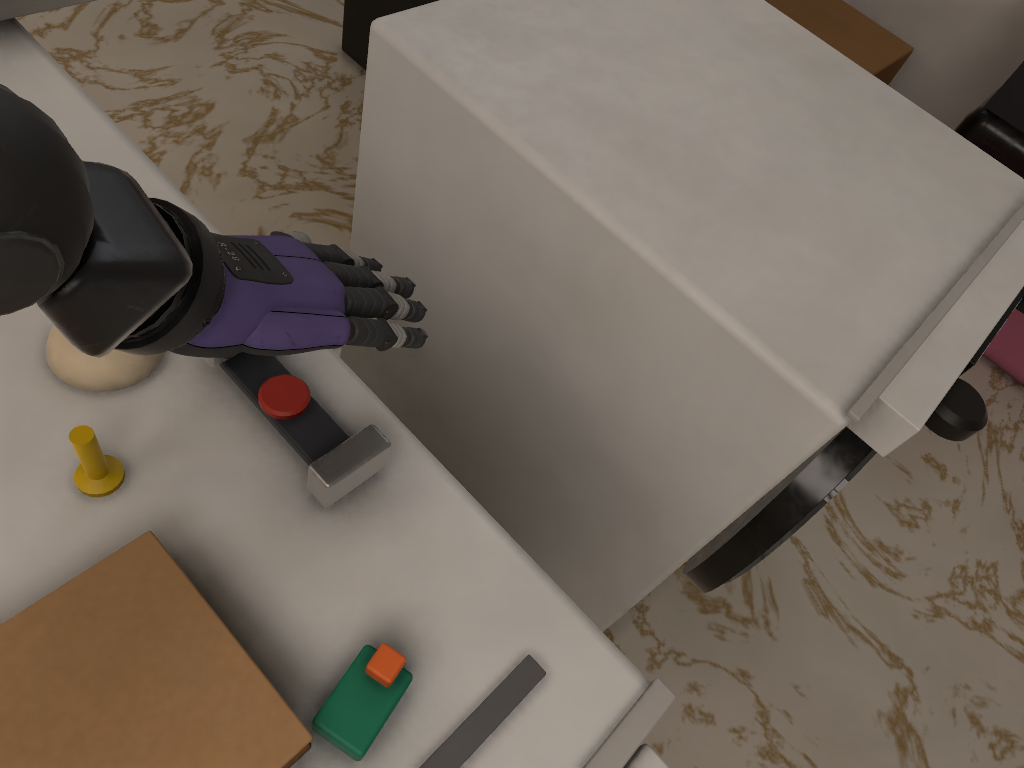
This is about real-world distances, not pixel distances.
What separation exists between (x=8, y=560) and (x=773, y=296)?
2.231 feet

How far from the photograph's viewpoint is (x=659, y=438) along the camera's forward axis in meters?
0.887

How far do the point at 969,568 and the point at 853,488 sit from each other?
0.300m

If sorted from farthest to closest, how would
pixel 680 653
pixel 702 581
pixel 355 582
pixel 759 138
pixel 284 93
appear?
pixel 284 93, pixel 680 653, pixel 702 581, pixel 759 138, pixel 355 582

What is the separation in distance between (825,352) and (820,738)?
3.169ft

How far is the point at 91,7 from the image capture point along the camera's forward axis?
2.017 metres

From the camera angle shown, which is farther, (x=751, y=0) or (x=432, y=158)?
(x=751, y=0)

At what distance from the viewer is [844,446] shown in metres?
0.913

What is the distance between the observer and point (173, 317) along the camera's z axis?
0.298 m

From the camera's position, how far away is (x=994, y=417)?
77.65 inches

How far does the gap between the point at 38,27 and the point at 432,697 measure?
7.262ft

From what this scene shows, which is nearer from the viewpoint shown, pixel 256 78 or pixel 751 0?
pixel 751 0

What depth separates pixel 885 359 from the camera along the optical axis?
2.469ft

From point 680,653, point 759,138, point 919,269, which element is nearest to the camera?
point 919,269

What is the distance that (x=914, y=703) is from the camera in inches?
57.13

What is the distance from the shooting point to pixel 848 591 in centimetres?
155.8

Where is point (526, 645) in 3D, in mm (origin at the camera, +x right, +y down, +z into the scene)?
(9, 156, 441)

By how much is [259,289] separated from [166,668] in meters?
0.189

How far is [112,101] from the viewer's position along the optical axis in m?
1.838

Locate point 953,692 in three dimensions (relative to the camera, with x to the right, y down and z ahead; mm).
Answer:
(886, 619, 1485)

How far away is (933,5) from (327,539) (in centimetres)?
255.8

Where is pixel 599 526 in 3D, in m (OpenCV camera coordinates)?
(0.127, 0.207, 1.077)

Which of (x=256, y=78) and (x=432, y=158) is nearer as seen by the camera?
(x=432, y=158)
